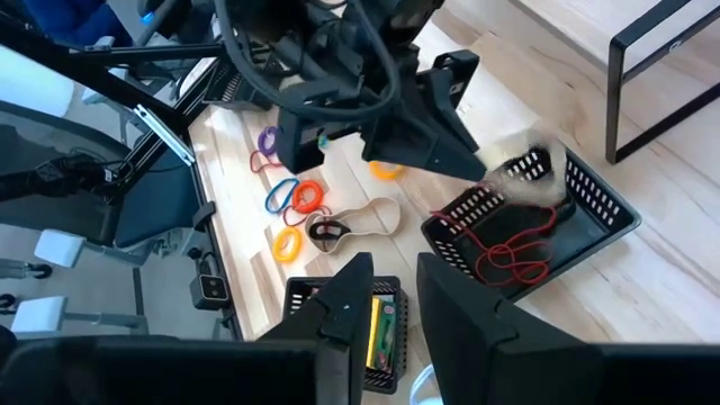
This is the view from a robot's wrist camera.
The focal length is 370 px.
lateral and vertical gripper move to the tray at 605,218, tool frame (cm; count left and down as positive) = (-21, 7)
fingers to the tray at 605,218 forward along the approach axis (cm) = 21
